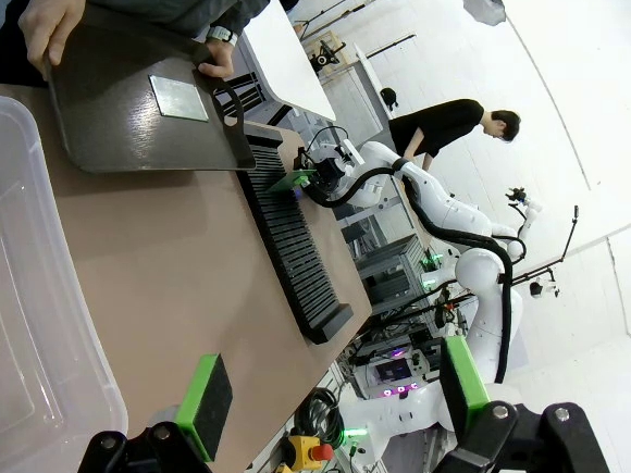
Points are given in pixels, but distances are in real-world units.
Q: So how far is the spot at <37, 358> from the spot at <395, 2>?
A: 4.22 metres
Q: Determine whether the spot at <542, 120> is positioned at a distance of less than 2 metres from the camera.
A: no
Q: Along the viewing direction, how far away is the spot at <395, 2>?
A: 3.51 metres
Q: Camera-to-spot at <392, 299> range?
A: 2.60 metres
Q: Is the spot at <603, 20> farther from the camera than the spot at <37, 358>, or is it the other way around?
A: the spot at <603, 20>
Q: Can you tell how far the spot at <573, 248> is from the camera?
A: 3.41 metres
Q: I want to know how far the spot at <585, 457> is from the camera.
A: 0.07 metres
